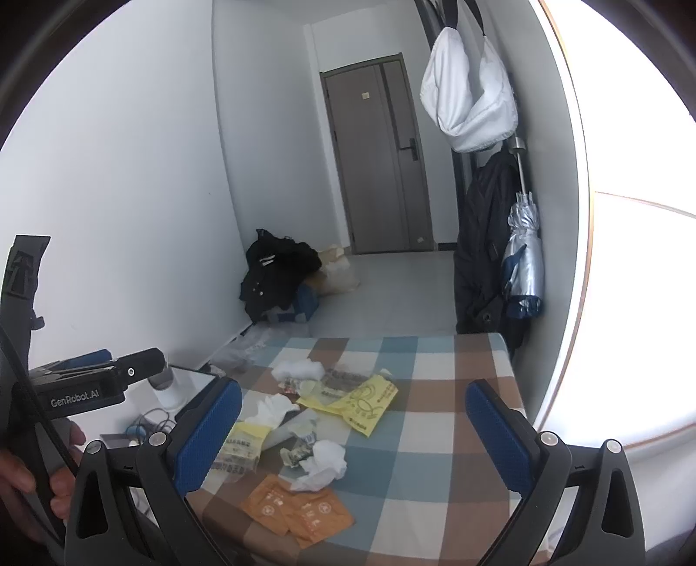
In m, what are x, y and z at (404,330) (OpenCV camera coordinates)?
(0.248, 0.139, 1.322)

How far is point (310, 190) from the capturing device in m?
2.160

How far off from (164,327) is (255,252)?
698 millimetres

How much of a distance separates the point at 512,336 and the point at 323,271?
51.04 inches

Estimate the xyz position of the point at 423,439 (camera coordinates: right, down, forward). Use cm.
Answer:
(8.1, 16.3, 28.2)

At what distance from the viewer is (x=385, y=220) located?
2587mm

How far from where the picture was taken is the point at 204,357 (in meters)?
1.157

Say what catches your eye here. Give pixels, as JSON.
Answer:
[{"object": "checked cloth", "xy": [461, 392]}]

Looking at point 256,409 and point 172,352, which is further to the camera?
point 172,352

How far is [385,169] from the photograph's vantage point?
2.342 metres

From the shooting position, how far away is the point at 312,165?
217.8cm

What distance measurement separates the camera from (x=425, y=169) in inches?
87.13

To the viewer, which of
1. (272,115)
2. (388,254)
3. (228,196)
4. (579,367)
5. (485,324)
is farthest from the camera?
(388,254)

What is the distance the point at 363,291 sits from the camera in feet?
6.076

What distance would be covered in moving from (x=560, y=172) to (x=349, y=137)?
8.279 feet

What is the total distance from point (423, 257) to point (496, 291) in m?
1.947

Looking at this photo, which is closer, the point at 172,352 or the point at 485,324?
the point at 485,324

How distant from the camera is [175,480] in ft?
0.164
